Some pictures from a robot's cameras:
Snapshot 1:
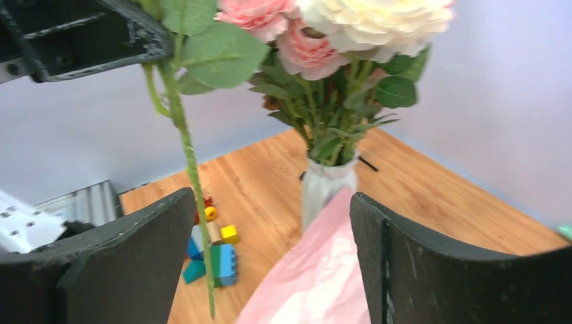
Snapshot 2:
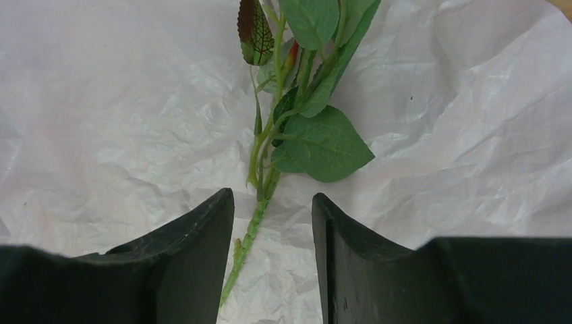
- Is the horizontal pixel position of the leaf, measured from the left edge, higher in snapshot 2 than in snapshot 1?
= yes
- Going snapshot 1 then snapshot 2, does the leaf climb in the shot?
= no
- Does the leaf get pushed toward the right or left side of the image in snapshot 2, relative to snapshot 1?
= right
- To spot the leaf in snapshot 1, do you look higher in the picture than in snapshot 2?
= yes
